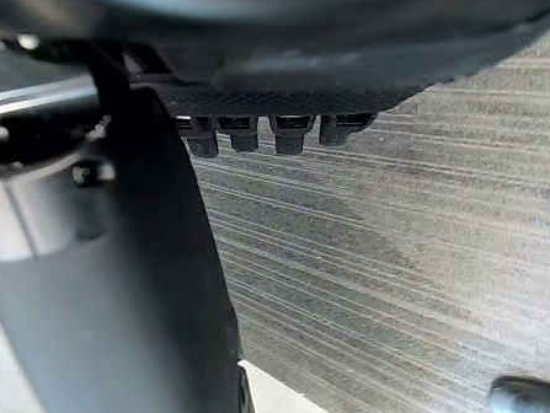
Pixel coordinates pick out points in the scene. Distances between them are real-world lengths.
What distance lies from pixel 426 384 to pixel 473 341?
11.0cm

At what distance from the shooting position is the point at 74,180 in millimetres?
44

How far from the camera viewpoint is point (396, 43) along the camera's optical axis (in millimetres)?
57

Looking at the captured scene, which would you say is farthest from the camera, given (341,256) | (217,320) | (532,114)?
(341,256)

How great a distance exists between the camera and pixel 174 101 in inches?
3.30

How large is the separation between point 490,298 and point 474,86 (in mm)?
324

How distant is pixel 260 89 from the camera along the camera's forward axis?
7.7 cm

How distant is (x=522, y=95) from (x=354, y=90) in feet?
1.947

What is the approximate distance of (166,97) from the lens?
0.080 meters

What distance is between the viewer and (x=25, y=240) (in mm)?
43

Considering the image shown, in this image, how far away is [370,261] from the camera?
675mm

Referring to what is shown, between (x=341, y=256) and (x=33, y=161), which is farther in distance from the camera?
(x=341, y=256)

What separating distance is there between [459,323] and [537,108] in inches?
13.29

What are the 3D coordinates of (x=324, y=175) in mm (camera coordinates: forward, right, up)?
(734, 96, 60)

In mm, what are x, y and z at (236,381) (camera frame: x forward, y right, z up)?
(74, -8, -36)

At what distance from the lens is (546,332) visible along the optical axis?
0.525m

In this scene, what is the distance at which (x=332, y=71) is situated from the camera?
0.065 meters

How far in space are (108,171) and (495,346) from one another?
2.160 ft

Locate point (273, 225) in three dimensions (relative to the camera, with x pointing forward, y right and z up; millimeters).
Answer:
(803, -4, -44)

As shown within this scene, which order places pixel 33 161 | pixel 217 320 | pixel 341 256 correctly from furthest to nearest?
pixel 341 256 > pixel 217 320 > pixel 33 161

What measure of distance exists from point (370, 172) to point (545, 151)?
0.830 feet

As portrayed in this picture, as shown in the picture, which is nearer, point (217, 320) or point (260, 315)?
point (217, 320)

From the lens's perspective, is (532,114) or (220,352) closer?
(220,352)
